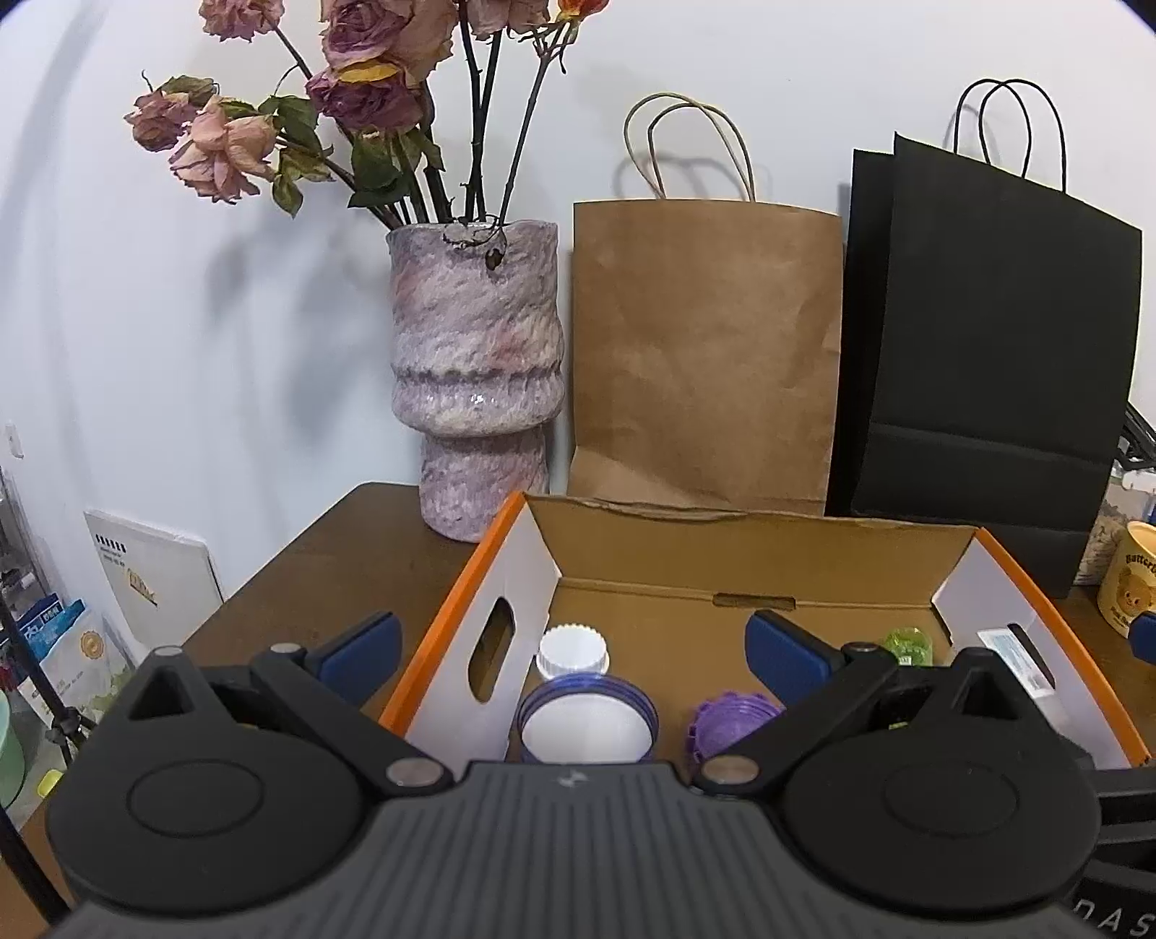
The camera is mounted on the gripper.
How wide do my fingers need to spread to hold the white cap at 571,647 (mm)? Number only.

38

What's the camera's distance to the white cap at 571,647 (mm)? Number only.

285

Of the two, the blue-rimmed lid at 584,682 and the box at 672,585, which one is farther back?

box

